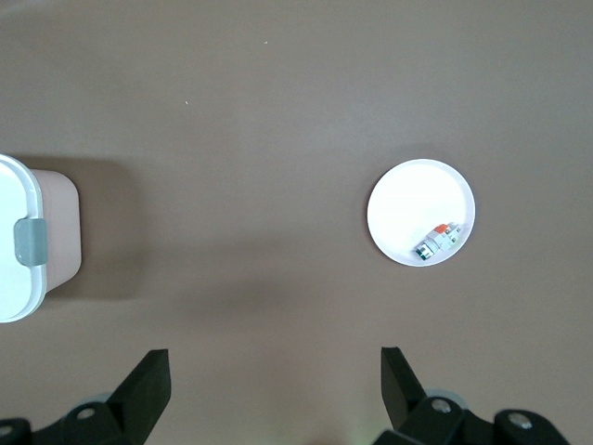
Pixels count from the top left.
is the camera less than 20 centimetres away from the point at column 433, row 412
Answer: yes
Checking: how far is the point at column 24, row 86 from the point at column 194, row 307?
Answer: about 48.2 centimetres
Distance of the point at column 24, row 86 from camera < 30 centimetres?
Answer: no
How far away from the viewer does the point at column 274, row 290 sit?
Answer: about 65.2 centimetres
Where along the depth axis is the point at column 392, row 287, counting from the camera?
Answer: about 64.6 centimetres
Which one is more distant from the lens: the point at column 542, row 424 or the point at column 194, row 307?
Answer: the point at column 194, row 307
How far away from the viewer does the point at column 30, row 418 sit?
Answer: about 69.5 centimetres
